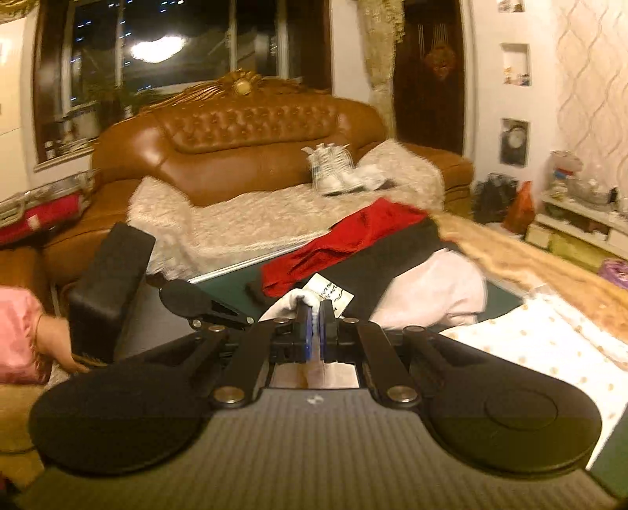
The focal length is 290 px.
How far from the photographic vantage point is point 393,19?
2.027m

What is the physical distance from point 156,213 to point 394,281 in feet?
2.372

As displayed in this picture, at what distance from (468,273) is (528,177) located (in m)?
1.781

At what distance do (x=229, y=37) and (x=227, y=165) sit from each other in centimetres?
190.1

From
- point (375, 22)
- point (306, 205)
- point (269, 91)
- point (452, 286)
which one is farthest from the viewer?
point (375, 22)

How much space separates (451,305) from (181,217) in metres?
0.828

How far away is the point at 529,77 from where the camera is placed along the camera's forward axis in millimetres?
1337

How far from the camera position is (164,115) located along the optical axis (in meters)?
1.265

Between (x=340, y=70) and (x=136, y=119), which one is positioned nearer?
(x=136, y=119)

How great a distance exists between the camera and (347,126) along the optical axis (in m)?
1.612

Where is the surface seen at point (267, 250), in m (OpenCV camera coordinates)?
(-0.144, 0.004, 0.912)

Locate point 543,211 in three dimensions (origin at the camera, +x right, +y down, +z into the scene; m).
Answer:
(1.494, -0.250, 1.472)

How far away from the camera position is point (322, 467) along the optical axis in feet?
0.128

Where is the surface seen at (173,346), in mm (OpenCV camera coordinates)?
(-40, 28, 74)

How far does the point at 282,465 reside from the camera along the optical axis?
39 millimetres

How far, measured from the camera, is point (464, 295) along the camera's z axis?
419mm

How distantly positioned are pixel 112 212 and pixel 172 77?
209.5 centimetres

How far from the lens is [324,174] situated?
1.333m

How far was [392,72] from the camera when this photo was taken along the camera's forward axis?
7.389ft

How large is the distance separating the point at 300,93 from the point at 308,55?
967 mm

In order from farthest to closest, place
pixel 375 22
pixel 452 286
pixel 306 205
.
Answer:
pixel 375 22
pixel 306 205
pixel 452 286

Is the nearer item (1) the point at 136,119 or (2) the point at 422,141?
(1) the point at 136,119

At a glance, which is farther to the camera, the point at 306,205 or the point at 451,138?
the point at 451,138
